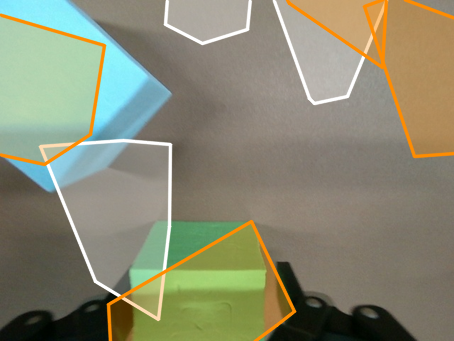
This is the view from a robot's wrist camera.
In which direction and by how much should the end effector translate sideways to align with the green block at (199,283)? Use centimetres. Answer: 0.2 cm to the left
